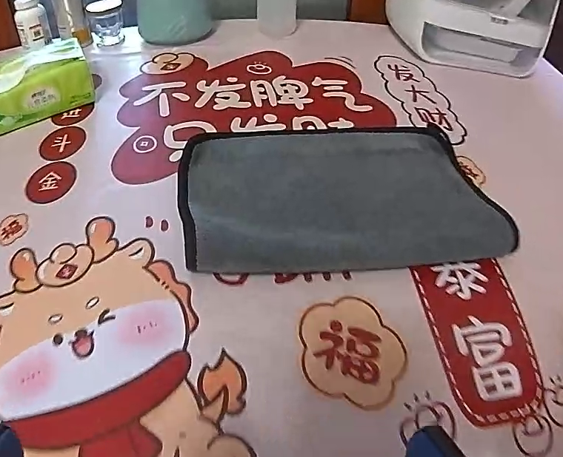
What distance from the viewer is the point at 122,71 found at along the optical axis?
0.588 m

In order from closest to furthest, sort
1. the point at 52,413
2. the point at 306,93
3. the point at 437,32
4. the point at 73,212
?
the point at 52,413, the point at 73,212, the point at 306,93, the point at 437,32

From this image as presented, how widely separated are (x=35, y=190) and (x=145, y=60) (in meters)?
0.290

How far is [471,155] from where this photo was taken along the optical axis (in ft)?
1.664

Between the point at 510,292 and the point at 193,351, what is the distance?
281 millimetres

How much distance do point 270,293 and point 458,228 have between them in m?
0.180

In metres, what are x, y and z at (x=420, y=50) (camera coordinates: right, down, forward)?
(0.221, -0.280, 0.651)

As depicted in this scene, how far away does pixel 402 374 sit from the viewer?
0.314 m

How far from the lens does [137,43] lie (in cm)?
65.3

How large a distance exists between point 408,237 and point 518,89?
0.473 meters

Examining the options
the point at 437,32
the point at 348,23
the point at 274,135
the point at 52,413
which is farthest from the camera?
the point at 348,23

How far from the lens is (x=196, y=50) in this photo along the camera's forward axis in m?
0.633

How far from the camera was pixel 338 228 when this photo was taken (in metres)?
0.381

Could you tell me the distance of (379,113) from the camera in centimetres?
54.4

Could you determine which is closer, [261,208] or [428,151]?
[261,208]

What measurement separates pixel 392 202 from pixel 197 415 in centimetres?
25.4

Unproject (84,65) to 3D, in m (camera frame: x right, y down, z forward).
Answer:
(-0.226, -0.204, 0.487)

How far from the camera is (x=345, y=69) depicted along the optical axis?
24.35 inches

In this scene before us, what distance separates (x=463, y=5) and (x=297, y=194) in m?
0.425

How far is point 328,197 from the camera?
41.2 cm

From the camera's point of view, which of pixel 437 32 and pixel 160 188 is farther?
pixel 437 32

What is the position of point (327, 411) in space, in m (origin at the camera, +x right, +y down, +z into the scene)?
(0.033, 0.122, 0.290)

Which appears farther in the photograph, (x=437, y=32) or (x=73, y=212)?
(x=437, y=32)
